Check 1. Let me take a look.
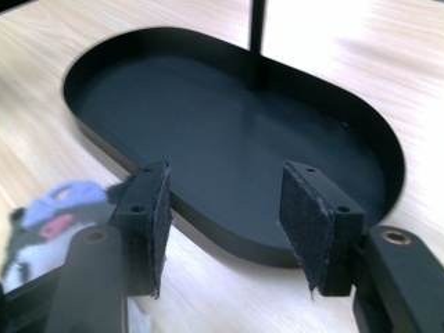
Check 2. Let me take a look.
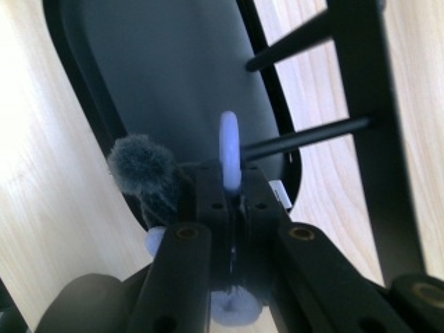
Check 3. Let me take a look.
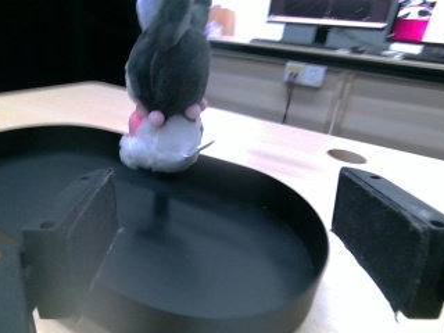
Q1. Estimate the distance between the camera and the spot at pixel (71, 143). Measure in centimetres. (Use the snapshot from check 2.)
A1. About 26.7cm

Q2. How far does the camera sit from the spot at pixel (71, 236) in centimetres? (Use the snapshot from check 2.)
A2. About 28.9cm

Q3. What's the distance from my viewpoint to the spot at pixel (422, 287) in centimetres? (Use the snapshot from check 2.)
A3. About 5.8cm

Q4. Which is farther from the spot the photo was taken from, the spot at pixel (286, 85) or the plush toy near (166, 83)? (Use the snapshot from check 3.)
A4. The spot at pixel (286, 85)

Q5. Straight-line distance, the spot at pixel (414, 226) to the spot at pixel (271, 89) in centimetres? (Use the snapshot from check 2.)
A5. About 19.0cm

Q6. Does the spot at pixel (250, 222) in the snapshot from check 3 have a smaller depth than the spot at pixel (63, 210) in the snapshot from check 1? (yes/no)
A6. No

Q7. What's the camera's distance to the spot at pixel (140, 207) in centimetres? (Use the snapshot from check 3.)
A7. About 23.2cm

